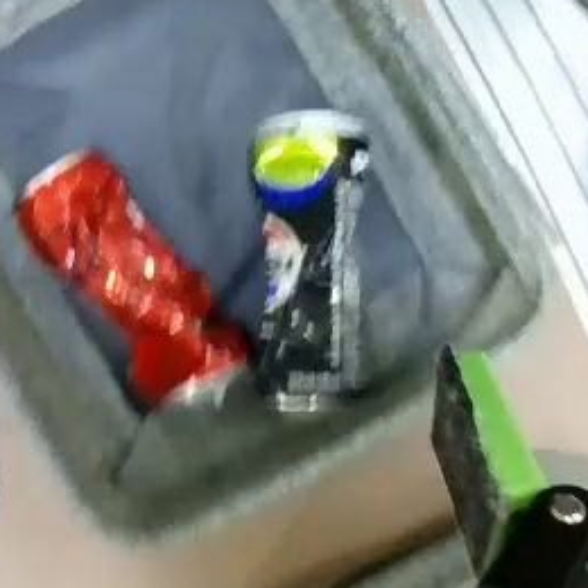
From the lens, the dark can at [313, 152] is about 35.3 centimetres away.
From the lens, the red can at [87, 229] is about 35.9 centimetres away.
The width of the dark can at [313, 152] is 3.9 centimetres.
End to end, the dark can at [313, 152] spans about 12.9 centimetres.
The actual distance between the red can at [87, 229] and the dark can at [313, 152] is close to 10.4 centimetres.
